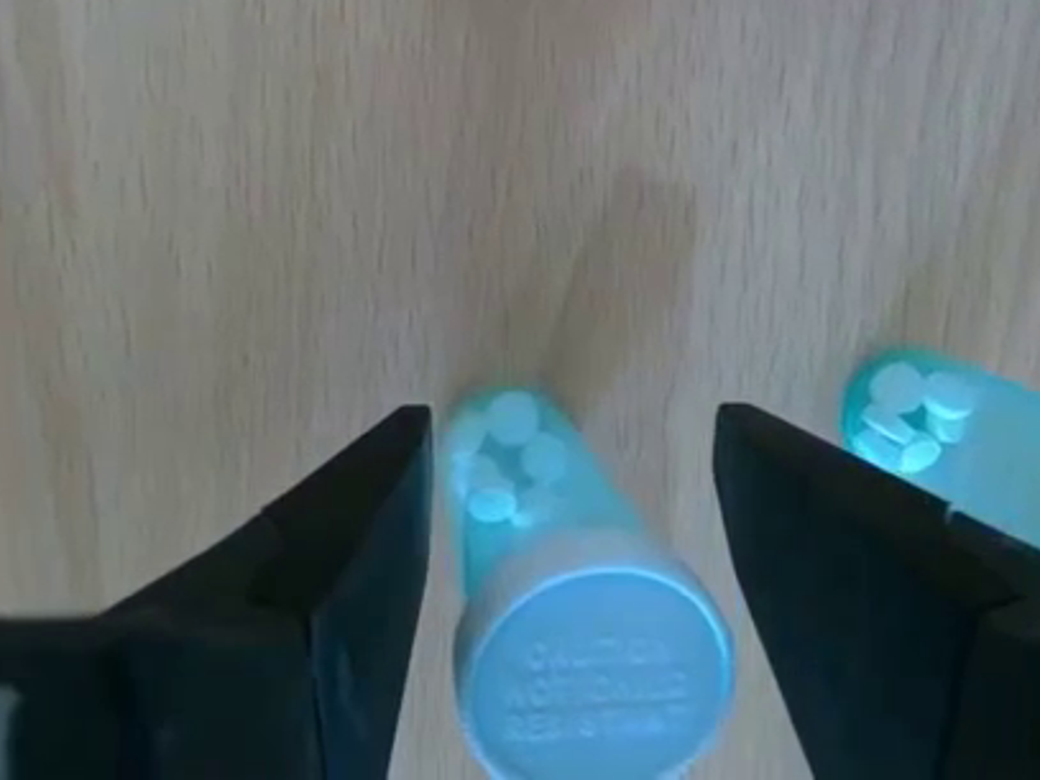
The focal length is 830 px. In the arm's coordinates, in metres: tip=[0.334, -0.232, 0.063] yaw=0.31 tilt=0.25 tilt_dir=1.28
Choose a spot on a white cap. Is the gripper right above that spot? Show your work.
White cap: at (596, 650)
Spot straight below the gripper: (568, 451)
Offset right in the image ≈ -0.006 m, ignoring height (the point only appears right of the landing spot because of the viewpoint)
Offset up in the image ≈ -0.005 m
Image right, in the arm's axes = (cos(yaw), sin(yaw)) = (cos(0.31), sin(0.31)) = (0.952, 0.305)
Image up, in the arm's axes = (-sin(yaw), cos(yaw)) = (-0.305, 0.952)
Move = offset right × image right + offset up × image up = -0.006 × (0.952, 0.305) + (-0.005) × (-0.305, 0.952) = (-0.004, -0.007) m
Goal = tip + move = (0.334, -0.232) + (-0.004, -0.007) = (0.330, -0.239) m
Length of the move = √((-0.004)² + (-0.007)²) = 0.008 m
Lined up (within 0.02 m)? 0.008 < 0.02, so yes
